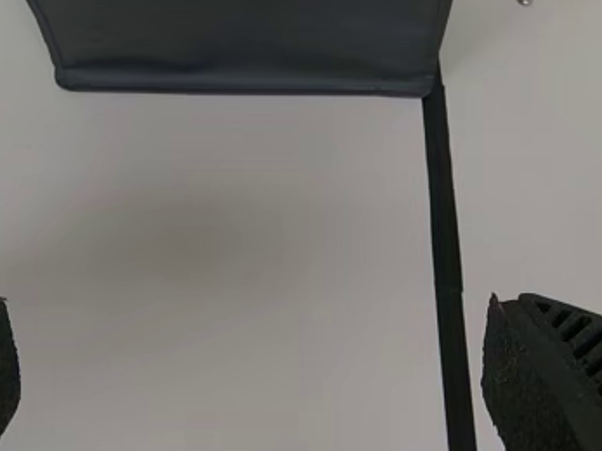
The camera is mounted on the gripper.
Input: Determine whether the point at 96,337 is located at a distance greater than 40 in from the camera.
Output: No
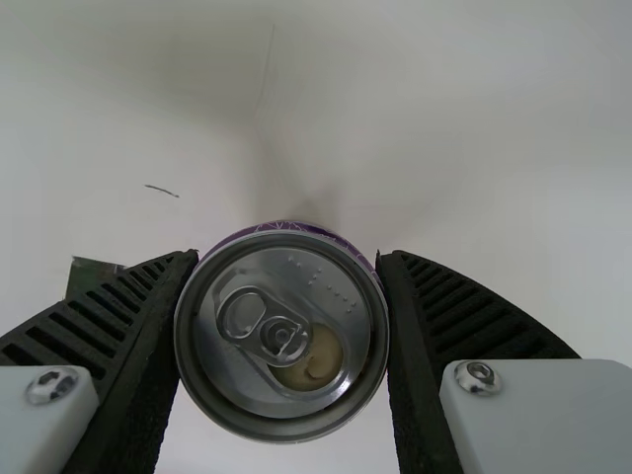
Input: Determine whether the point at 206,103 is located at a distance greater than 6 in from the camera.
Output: Yes
